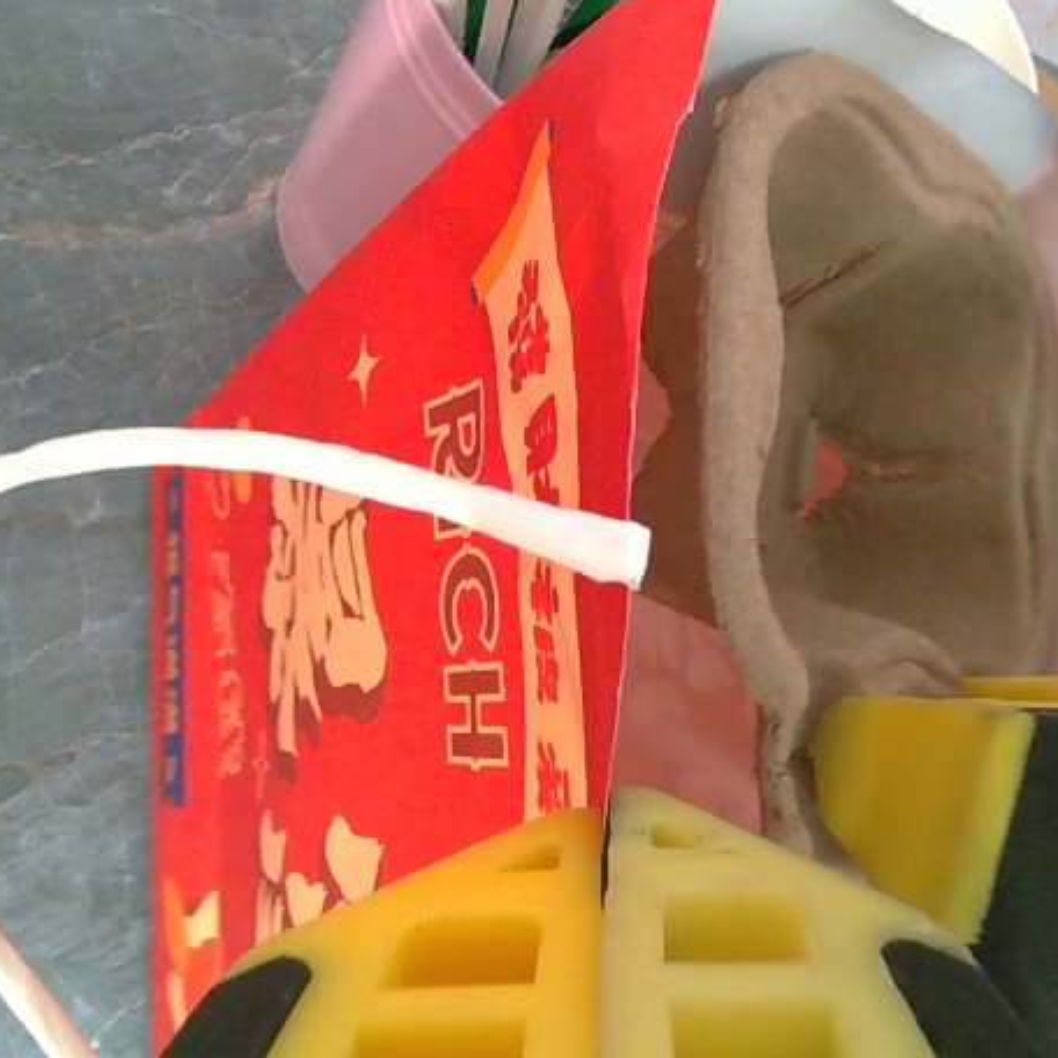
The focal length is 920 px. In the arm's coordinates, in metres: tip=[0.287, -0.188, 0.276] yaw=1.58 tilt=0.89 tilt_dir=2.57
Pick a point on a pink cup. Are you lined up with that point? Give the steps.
Pink cup: pixel (404, 96)
Going straight down, the gripper lands at: (417, 811)
Gap right in the picture ~ 0.018 m
Gap up in the picture ~ 0.190 m
Picture right, in the arm's axes = (cos(yaw), sin(yaw)) = (cos(1.58), sin(1.58)) = (-0.009, 1.000)
Picture up, in the arm's axes = (-sin(yaw), cos(yaw)) = (-1.000, -0.009)
Move = gap right * picture right + gap up * picture up = 0.018 * (-0.009, 1.000) + 0.190 * (-1.000, -0.009) = (-0.190, 0.016) m
New position = tip + move = (0.287, -0.188) + (-0.190, 0.016) = (0.097, -0.172) m
Distance to move = sqrt((-0.190)**2 + 0.016**2) = 0.191 m
Lined up (within 0.02 m)? 0.191 >= 0.02, so no
